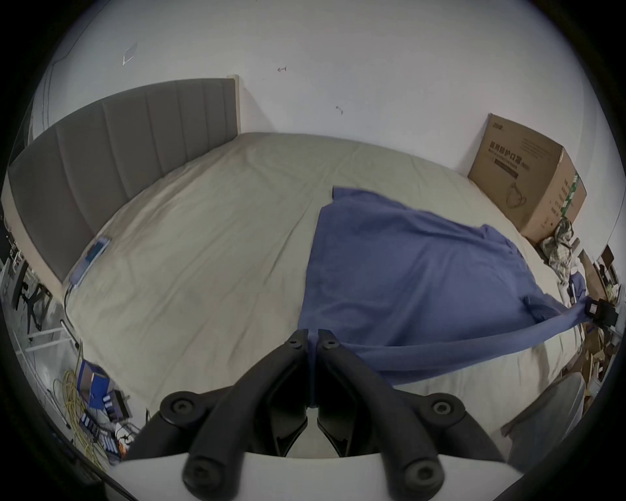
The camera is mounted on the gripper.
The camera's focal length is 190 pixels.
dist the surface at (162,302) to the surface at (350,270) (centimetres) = 26.7
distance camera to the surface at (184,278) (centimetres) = 22.0
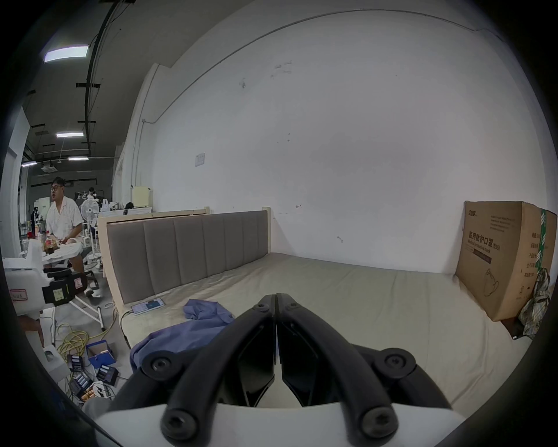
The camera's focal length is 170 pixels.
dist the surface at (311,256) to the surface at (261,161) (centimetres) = 92.1
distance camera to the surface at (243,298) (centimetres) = 66.4
